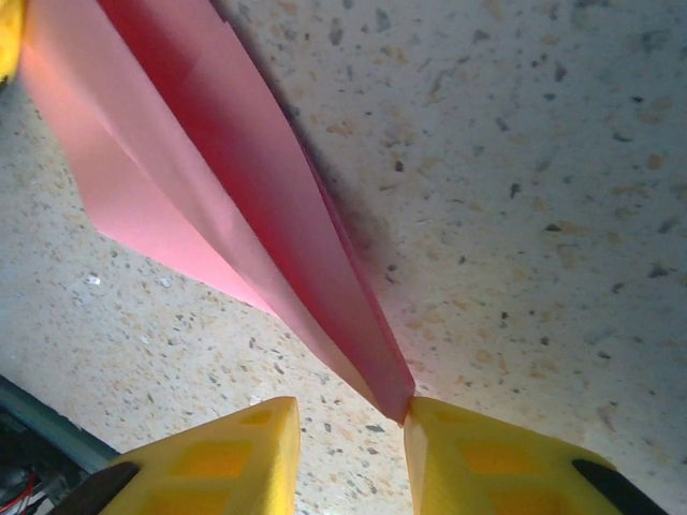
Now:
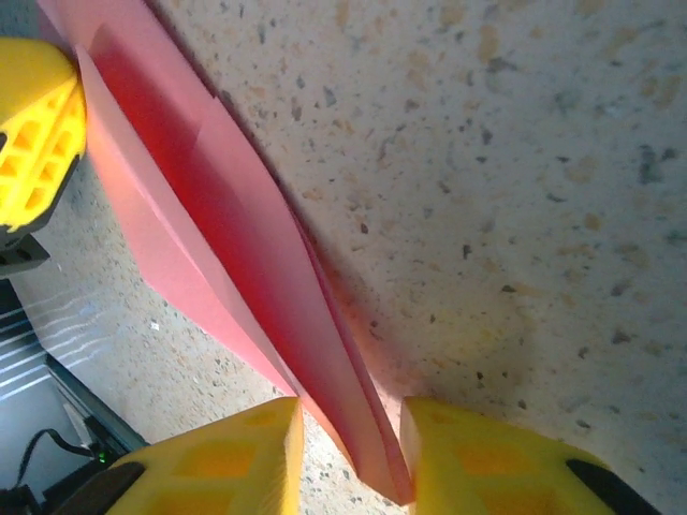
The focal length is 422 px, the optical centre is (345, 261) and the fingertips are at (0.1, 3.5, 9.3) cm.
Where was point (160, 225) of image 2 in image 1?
[126, 159]
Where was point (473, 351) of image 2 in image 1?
[502, 291]
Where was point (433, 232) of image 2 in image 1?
[480, 170]
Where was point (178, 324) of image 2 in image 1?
[129, 277]
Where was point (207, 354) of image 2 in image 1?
[166, 310]
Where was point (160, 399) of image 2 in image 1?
[88, 365]
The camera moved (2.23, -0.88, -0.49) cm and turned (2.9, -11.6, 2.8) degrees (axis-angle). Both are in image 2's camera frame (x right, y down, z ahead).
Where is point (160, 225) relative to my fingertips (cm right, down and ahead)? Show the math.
In image 1: (126, 159)
Lens distortion: small
With the camera's turn undone = (126, 159) rotated by (-2.9, 11.6, -2.8) degrees = (223, 196)
Parallax in x = 223 - 160 = 63 px
Pixels from centre = 223 - 345 = -122 px
Depth = (focal length × move right - pixels from centre × move ahead) / parallax = (422 × 2.23 - (-122) × (-0.49)) / 63 = (941.06 - 59.78) / 63 = 881.28 / 63 = 14.0 cm
Right of the camera = (x - centre x) × depth / focal length = (160 - 345) × 14.0 / 422 = -6.1 cm
Down from the camera = (y - centre y) × depth / focal length = (225 - 261) × 14.0 / 422 = -1.2 cm
Offset = (right, down, depth) - fingertips = (-6.1, -1.2, 14.0) - (0.1, 3.5, 9.3) = (-6.2, -4.7, 4.7) cm
Is that point where the fingertips would close? no
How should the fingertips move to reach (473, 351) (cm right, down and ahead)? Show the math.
In image 1: (502, 291)
Lens distortion: small
With the camera's turn undone = (502, 291) rotated by (-2.9, 11.6, -2.8) degrees = (612, 306)
Parallax in x = 612 - 473 = 139 px
Pixels from centre = 612 - 345 = 267 px
Depth = (focal length × move right - pixels from centre × move ahead) / parallax = (422 × 2.23 - 267 × (-0.49)) / 139 = (941.06 - (-130.83)) / 139 = 1071.89 / 139 = 7.7 cm
Right of the camera = (x - centre x) × depth / focal length = (473 - 345) × 7.7 / 422 = 2.3 cm
Down from the camera = (y - centre y) × depth / focal length = (351 - 261) × 7.7 / 422 = 1.6 cm
Offset = (right, down, depth) - fingertips = (2.3, 1.6, 7.7) - (0.1, 3.5, 9.3) = (2.2, -1.9, -1.6) cm
Is that point where the fingertips would close? no
